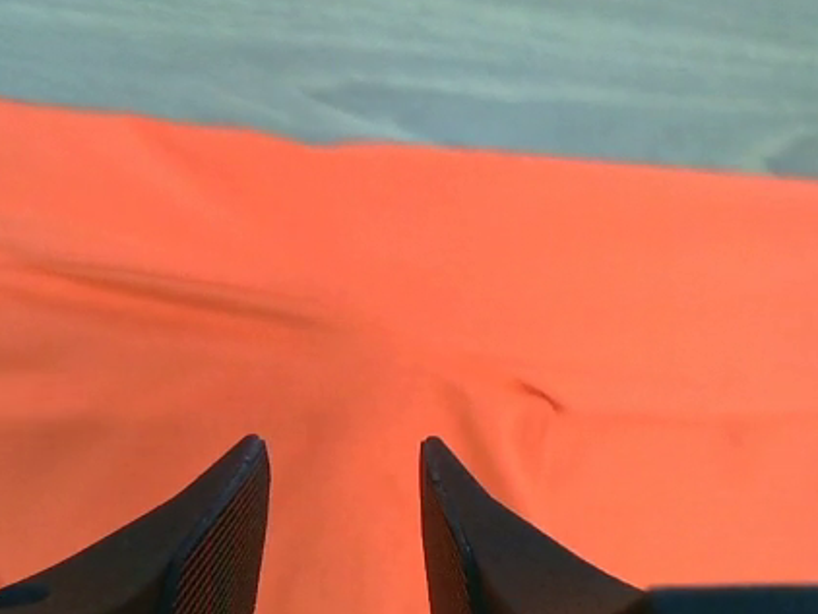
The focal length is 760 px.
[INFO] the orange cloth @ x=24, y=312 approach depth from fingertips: 2.6 in.
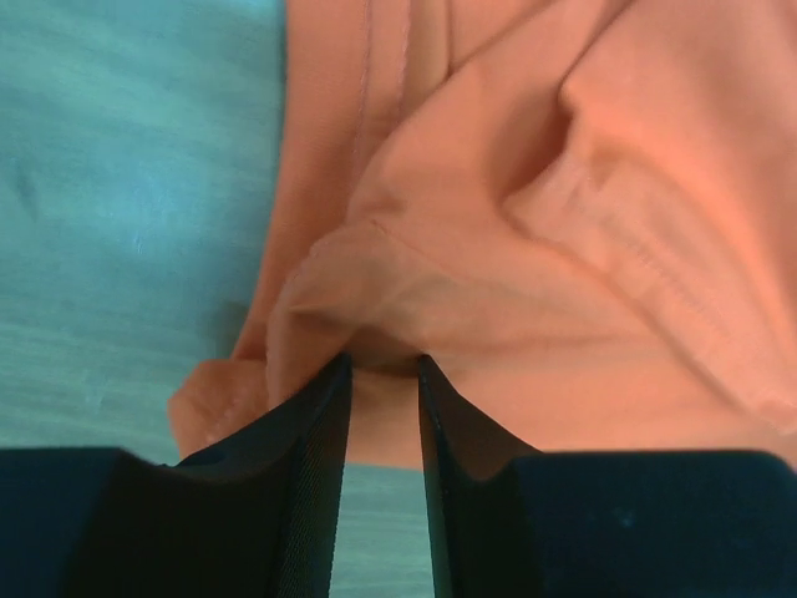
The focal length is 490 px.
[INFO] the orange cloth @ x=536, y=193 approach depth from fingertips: 1.3 in.
